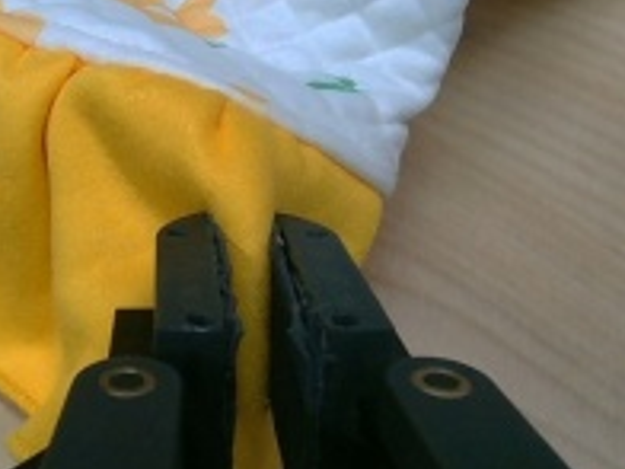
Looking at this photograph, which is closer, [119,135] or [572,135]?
[119,135]

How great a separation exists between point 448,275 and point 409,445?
0.09m

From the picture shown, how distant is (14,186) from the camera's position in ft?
0.36

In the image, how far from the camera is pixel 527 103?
16.7cm

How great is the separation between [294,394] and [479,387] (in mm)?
21

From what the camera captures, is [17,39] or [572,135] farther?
[572,135]

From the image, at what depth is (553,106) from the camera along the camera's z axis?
16.7cm

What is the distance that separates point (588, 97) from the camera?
16.8 cm

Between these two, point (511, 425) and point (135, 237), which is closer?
point (511, 425)

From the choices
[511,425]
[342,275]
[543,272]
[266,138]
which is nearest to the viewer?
[511,425]

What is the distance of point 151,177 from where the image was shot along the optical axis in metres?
0.10

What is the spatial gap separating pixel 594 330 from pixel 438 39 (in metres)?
0.07

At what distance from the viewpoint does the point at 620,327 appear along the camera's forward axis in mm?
143

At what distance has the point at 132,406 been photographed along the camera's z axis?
0.06m

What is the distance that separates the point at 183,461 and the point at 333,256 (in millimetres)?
37

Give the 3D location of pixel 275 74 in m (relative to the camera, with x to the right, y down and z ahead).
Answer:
(-0.007, -0.030, 0.132)

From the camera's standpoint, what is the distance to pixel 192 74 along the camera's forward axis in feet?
0.38

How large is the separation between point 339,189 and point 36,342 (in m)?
0.06

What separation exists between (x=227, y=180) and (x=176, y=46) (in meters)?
0.04

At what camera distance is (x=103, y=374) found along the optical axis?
6.8 centimetres

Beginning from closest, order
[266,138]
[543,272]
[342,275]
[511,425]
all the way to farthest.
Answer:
1. [511,425]
2. [342,275]
3. [266,138]
4. [543,272]

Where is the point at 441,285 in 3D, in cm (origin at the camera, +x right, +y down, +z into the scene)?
(2.5, 1.0, 14.6)

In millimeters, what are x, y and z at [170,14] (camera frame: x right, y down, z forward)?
(-34, -53, 163)
